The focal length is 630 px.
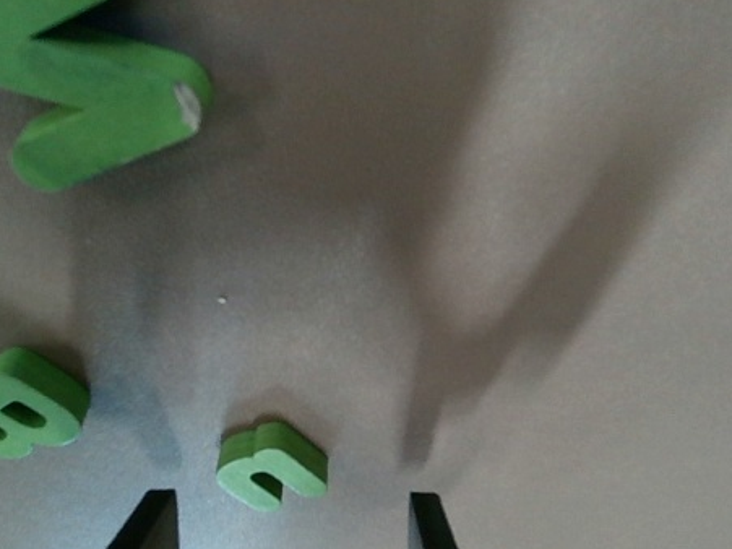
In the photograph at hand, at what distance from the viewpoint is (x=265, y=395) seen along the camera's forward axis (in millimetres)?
140

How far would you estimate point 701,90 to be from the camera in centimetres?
9.7

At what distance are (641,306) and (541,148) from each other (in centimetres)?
4.4

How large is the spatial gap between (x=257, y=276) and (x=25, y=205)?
1.65 inches

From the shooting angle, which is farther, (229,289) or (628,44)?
(229,289)

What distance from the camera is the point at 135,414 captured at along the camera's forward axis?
0.472 ft

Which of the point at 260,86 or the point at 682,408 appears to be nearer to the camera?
the point at 260,86

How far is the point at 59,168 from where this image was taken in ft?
0.301

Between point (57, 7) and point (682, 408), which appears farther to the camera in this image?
point (682, 408)

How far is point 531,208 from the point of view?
0.361ft

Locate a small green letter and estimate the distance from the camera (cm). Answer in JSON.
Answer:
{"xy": [270, 465], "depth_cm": 14.5}

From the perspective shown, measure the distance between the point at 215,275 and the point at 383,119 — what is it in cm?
4.3

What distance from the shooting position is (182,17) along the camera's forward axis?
0.285 ft

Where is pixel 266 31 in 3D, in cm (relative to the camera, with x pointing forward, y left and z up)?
(8.9, 1.4, 3.4)

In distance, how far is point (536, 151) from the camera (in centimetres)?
10.3

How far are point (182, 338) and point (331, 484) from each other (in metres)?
0.065

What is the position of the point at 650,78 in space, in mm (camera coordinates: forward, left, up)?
(96, -41, 28)

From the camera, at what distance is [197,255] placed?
0.114 meters
